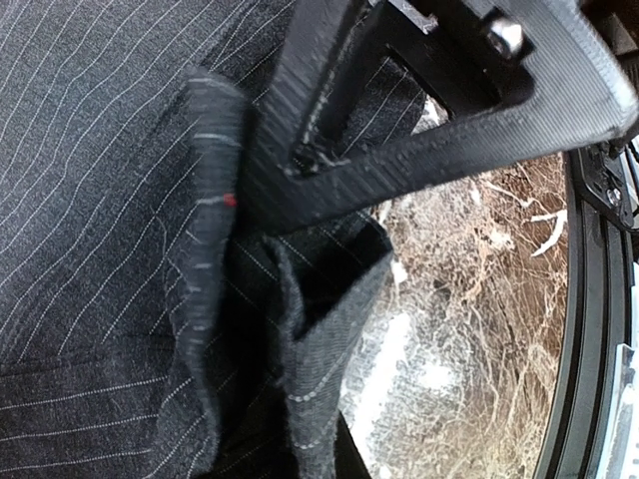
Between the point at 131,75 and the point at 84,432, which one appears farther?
the point at 131,75

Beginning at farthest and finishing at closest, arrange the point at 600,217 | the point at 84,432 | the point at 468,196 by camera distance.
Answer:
the point at 600,217 → the point at 468,196 → the point at 84,432

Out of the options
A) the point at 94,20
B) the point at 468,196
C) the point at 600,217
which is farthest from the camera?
the point at 600,217

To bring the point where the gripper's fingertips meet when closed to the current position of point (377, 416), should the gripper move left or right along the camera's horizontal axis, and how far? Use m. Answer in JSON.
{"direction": "right", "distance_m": 0.022}

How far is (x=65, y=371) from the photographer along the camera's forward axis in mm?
91

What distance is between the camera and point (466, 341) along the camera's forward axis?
0.421 ft

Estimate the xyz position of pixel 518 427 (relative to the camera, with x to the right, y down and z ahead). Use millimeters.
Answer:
(92, 83, 117)

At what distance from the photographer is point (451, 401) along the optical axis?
11.7 cm

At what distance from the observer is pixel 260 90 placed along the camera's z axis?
5.38 inches

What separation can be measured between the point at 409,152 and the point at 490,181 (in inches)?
5.29

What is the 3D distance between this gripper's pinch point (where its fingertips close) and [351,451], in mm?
27

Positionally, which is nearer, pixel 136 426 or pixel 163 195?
pixel 136 426

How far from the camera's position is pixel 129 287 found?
0.351ft

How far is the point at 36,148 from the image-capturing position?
112 mm

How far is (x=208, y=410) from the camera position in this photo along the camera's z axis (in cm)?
9.5

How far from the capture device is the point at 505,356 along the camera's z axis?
0.129 metres

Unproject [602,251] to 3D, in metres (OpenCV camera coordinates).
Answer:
(0.195, 0.008, 0.171)

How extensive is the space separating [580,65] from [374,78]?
0.416 ft

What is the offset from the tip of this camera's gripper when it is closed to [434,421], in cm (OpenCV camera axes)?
(4.5, 1.5, 2.0)

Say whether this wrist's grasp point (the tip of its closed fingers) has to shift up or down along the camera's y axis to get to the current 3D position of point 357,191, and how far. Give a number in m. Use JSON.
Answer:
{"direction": "up", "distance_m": 0.064}

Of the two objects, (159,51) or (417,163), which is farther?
(159,51)

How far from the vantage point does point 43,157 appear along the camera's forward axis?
11.2cm

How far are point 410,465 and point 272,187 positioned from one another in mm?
110

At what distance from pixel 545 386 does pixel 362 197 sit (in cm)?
14.1

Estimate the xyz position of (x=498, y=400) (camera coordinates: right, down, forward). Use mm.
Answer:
(80, 68, 120)

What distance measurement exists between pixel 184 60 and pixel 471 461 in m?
0.209
